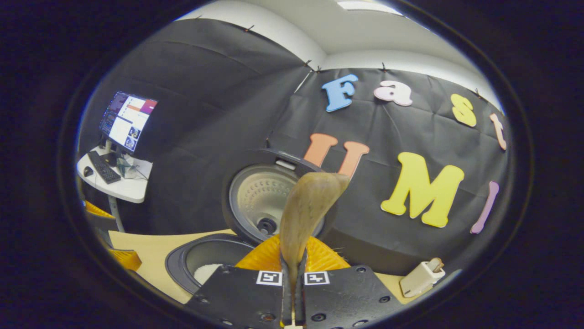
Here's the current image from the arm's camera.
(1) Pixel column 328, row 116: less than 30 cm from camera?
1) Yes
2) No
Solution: 2)
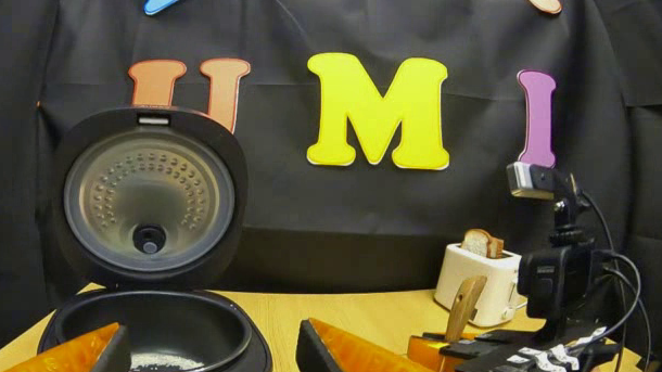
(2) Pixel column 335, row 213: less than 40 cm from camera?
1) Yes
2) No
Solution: 2)
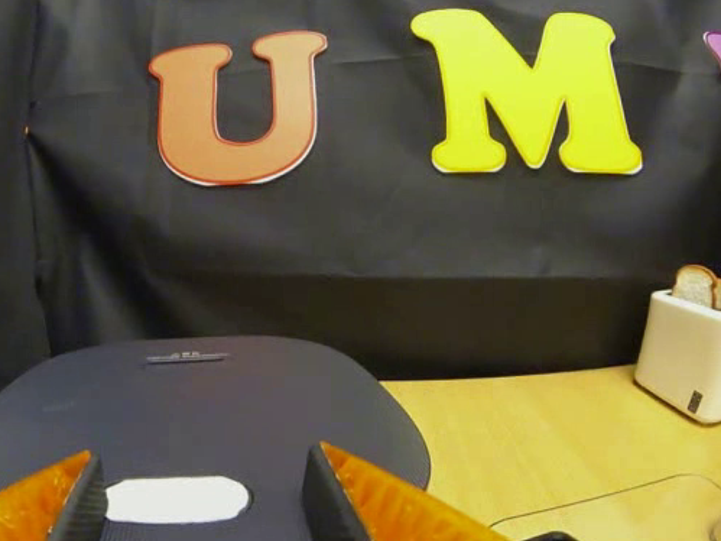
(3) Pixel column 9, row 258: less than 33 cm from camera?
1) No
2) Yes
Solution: 1)
